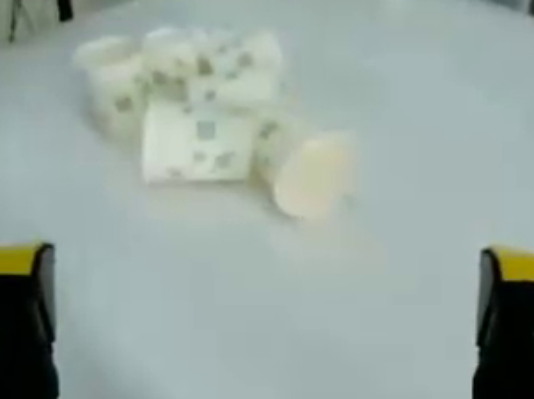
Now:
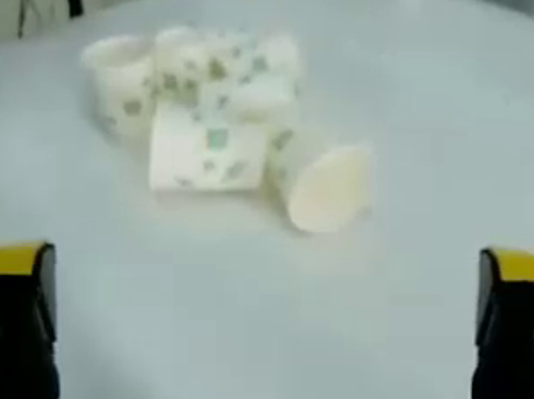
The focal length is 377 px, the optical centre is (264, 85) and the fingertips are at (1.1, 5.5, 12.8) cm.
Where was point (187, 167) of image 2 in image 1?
[177, 159]
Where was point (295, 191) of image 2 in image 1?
[280, 180]
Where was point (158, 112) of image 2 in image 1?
[150, 108]
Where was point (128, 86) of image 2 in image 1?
[119, 83]
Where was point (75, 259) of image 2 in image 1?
[72, 257]
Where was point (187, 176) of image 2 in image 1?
[178, 167]
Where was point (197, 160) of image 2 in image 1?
[188, 152]
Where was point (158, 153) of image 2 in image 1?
[150, 147]
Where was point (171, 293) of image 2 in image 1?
[165, 281]
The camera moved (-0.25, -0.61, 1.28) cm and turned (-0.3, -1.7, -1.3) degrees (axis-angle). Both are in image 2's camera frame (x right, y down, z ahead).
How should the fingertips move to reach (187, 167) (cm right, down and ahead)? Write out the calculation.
Match in image 1: (177, 159)
Lens distortion: small
Without the rotation = (177, 159) rotated by (0.3, 1.7, 1.3) degrees = (187, 155)
Shift in y = 155 - 167 = -12 px
Pixels from centre = 155 - 85 = 70 px
Depth = (focal length * move down - pixels from centre * move ahead) / shift = (377 * (-0.61) - 70 * 1.28) / (-12) = (-229.97 - 89.6) / (-12) = -319.57 / (-12) = 26.6 cm
Right of the camera ~ -5.6 cm
Down from the camera ~ 6.0 cm
Offset = (right, down, depth) - fingertips = (-5.6, 6.0, 26.6) - (1.1, 5.5, 12.8) = (-6.7, 0.5, 13.8) cm
Between the fingers? no
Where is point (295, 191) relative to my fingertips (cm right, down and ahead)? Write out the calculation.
Match in image 1: (280, 180)
Lens distortion: too large to triangulate
Depth ~ 24.2 cm
Right of the camera ~ 2.0 cm
Down from the camera ~ 7.0 cm
Offset = (right, down, depth) - fingertips = (2.0, 7.0, 24.2) - (1.1, 5.5, 12.8) = (0.9, 1.5, 11.4) cm
Between the fingers? no
